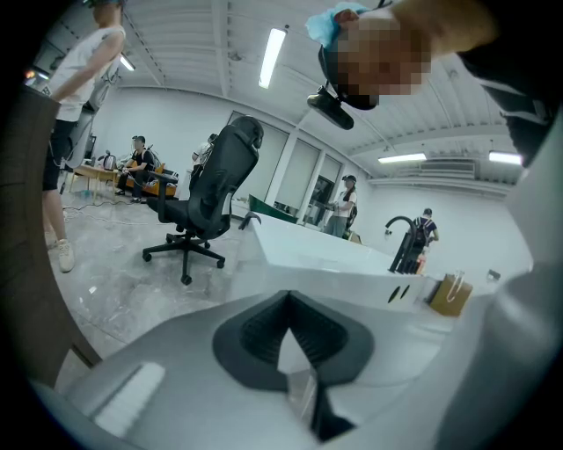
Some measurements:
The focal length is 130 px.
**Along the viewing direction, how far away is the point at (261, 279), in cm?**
24.3

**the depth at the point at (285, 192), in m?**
3.312

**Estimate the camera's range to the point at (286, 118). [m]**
2.577

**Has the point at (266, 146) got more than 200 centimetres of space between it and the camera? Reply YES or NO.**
YES

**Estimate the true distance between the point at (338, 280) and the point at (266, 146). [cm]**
334.6

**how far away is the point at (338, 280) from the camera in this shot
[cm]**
29.4

